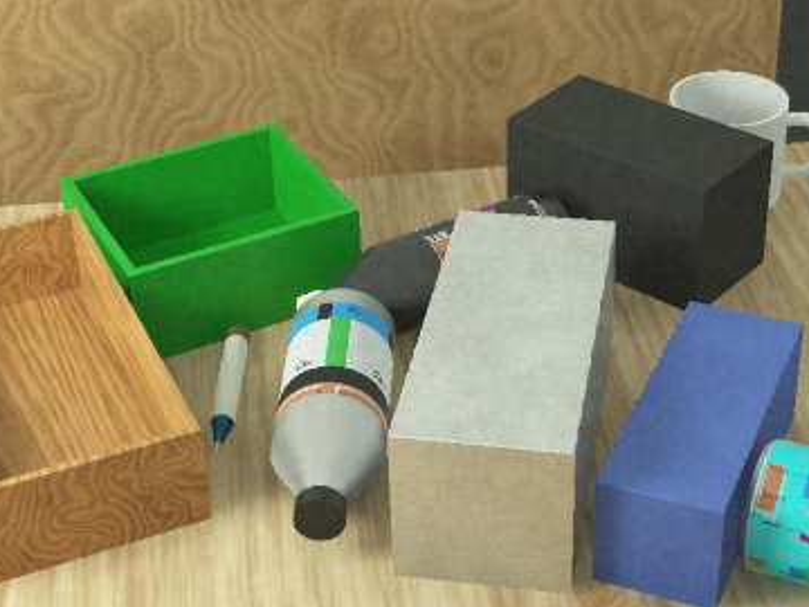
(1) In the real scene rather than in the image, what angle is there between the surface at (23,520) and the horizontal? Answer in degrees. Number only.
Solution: 90
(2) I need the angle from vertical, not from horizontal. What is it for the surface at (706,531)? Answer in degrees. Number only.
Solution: 0
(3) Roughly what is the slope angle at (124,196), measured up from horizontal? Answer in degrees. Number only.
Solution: 90
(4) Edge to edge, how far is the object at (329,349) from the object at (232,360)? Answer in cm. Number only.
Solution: 3.6
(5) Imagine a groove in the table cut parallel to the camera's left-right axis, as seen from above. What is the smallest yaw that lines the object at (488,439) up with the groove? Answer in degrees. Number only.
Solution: 79
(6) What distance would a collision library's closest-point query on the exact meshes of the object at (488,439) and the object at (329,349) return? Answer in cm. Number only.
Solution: 1.7
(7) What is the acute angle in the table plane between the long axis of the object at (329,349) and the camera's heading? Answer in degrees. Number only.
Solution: 4
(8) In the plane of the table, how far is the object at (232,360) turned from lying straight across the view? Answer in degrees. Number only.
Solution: 88
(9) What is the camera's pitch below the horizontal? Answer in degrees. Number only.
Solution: 34
